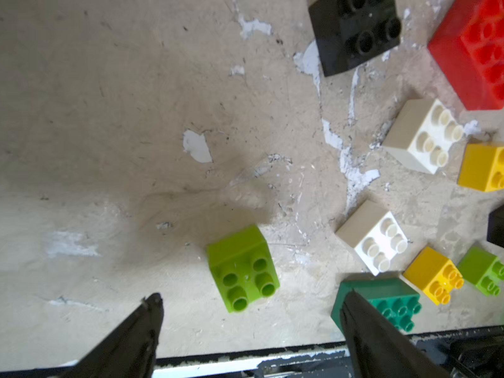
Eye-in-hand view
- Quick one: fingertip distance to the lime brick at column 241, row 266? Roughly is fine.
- 2 centimeters
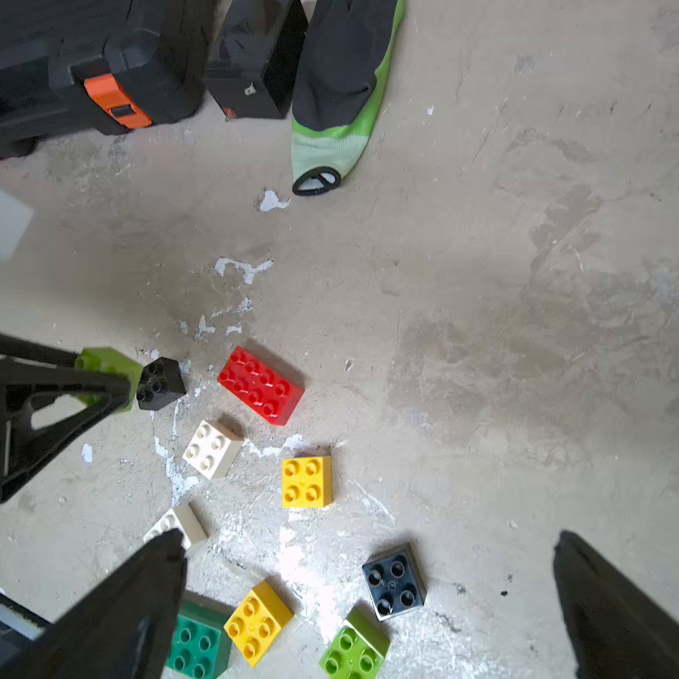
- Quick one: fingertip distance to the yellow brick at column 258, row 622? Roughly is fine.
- 22 centimeters
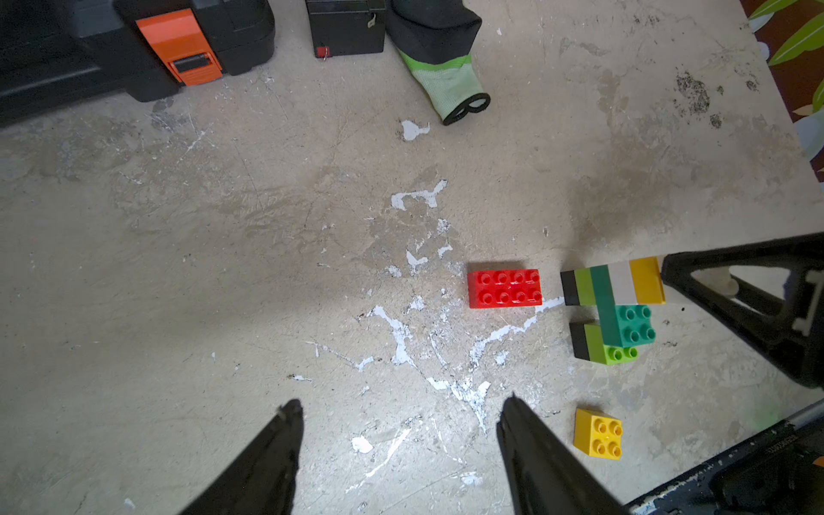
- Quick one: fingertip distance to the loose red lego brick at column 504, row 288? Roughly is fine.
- 19 centimeters
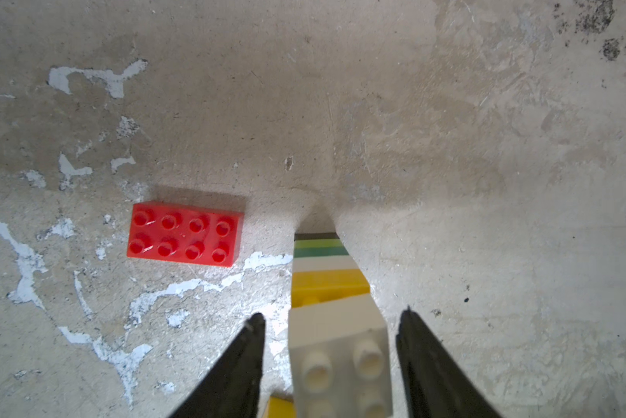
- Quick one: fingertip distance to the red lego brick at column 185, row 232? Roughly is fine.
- 12 centimeters
